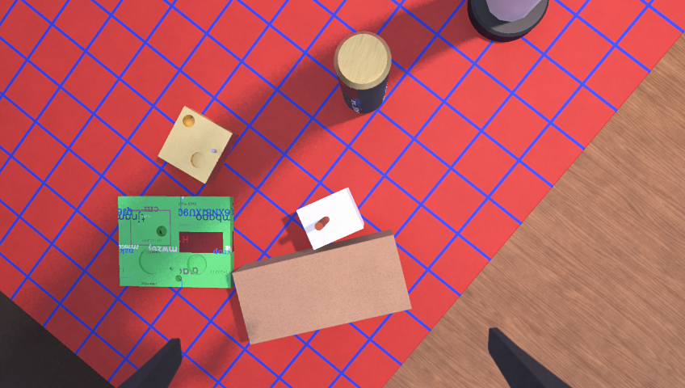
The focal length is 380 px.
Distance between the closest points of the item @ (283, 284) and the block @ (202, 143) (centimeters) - 11.3 centimetres
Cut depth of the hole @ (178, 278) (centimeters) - 0.9 centimetres
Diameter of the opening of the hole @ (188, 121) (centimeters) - 1.6 centimetres
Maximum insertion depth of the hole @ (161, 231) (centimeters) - 1.1 centimetres
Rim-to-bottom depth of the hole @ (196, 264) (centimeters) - 0.6 centimetres
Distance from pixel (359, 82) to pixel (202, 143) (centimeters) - 23.1 centimetres
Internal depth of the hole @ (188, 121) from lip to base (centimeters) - 1.7 centimetres
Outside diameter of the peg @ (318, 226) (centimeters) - 0.8 centimetres
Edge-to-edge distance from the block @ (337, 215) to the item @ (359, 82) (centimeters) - 9.4 centimetres
